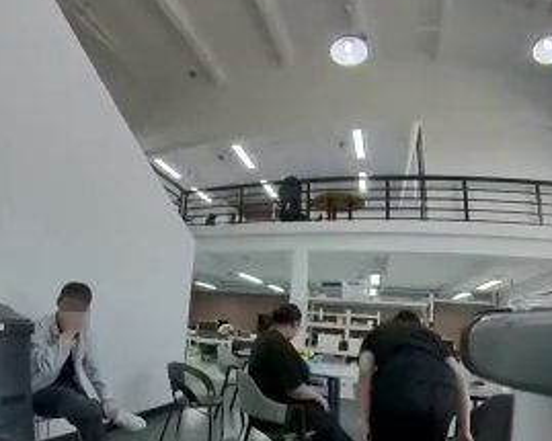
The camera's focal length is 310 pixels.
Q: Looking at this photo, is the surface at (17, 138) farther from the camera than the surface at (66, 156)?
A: no
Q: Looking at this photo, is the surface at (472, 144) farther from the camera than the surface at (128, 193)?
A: yes
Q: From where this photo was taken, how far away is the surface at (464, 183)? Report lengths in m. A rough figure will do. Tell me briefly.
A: Around 4.8m.
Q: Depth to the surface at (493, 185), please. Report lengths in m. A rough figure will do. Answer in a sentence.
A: It's roughly 4.9m from the lens.
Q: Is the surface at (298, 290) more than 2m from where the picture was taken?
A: yes
